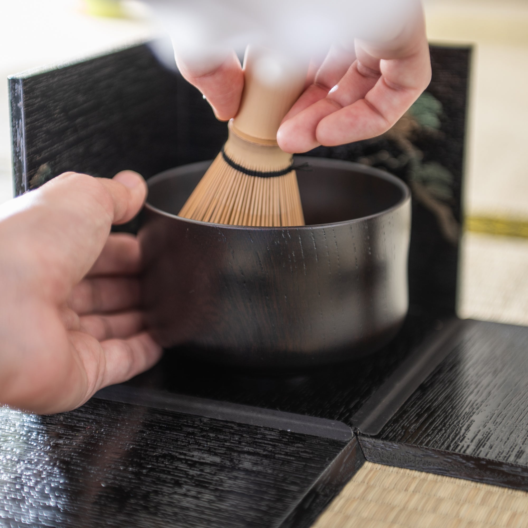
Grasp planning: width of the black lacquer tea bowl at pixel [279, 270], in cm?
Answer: About 11 centimetres, judging by the image.
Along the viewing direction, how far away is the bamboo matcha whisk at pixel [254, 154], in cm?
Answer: Its depth is about 44 centimetres.
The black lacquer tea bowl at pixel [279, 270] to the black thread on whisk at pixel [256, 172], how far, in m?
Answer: Best guess: 0.06 metres.
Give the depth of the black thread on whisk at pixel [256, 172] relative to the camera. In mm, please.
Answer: Around 436 millimetres.
